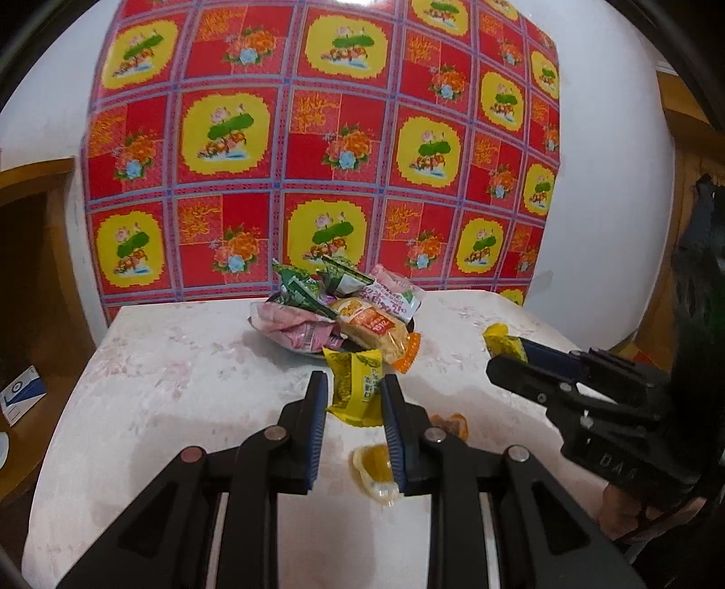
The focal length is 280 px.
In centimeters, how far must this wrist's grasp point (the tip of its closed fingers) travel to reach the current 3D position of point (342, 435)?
8.5

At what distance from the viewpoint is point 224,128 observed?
268mm

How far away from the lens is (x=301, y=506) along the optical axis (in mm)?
136

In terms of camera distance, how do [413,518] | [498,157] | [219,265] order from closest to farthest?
[413,518], [219,265], [498,157]

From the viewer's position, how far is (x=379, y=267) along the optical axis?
0.33 meters

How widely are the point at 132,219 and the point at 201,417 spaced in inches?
11.47

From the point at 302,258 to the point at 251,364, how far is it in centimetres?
19.2

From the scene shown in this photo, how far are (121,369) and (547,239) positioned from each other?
2.688ft

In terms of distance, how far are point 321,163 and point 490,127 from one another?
31.1 cm

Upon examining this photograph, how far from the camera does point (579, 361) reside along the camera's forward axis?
125mm

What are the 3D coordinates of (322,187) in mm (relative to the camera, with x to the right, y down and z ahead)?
(-38, -165, 350)

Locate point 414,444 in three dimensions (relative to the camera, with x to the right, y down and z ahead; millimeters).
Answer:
(19, 41, 76)

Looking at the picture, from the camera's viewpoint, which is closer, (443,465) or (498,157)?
(443,465)

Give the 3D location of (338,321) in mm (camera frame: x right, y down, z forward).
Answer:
(-11, 12, 266)

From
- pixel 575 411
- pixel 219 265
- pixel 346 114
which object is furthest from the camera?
pixel 219 265

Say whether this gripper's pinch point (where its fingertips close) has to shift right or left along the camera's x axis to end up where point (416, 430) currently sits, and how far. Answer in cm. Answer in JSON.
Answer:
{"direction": "right", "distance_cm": 2.2}

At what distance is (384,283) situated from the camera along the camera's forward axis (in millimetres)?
315

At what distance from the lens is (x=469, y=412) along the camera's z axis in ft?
0.71

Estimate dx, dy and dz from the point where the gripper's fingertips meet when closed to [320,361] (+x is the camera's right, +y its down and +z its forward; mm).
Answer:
(-29, 17, 137)

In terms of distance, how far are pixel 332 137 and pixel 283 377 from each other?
30.2cm

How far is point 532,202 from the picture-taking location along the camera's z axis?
46.2 cm

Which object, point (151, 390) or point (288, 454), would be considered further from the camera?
point (151, 390)

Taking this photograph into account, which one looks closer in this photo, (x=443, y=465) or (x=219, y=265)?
(x=443, y=465)

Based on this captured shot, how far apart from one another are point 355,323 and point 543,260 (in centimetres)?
58.9

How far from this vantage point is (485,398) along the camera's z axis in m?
0.23

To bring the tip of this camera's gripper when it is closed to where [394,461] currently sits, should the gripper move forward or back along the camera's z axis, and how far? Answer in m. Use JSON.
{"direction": "back", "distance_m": 0.051}

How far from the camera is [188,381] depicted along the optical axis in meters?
0.21
